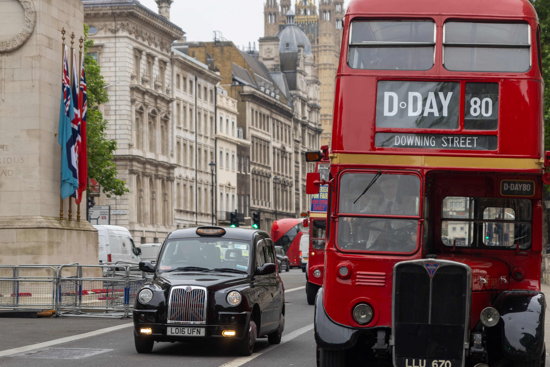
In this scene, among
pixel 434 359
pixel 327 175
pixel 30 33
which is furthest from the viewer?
pixel 30 33

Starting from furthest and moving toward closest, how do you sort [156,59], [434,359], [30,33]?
[156,59] > [30,33] > [434,359]

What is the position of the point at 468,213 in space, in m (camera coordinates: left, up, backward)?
(-2.05, -0.31, -10.79)

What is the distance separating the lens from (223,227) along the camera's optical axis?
1550cm

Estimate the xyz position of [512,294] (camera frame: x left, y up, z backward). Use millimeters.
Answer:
(-2349, -1095, -10094)

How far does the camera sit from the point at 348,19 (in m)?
10.7

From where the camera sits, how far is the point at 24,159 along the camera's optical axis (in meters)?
25.1

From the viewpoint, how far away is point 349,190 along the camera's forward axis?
998cm

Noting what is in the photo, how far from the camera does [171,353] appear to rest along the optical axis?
47.5ft

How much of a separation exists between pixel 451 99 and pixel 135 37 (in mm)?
64061

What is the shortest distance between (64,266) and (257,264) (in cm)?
831

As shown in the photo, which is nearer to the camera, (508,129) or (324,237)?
(508,129)

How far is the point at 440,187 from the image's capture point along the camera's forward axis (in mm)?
10699

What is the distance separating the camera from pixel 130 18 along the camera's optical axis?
234 feet

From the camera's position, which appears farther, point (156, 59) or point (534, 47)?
point (156, 59)

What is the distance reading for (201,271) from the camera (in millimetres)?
14773

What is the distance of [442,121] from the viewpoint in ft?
33.1

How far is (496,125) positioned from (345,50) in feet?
5.62

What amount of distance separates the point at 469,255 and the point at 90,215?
4074cm

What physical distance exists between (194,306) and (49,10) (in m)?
14.3

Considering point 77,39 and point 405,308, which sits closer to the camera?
point 405,308

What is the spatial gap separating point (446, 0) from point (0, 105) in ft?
56.0

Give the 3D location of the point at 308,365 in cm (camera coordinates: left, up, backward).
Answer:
(-43, -233, -1316)
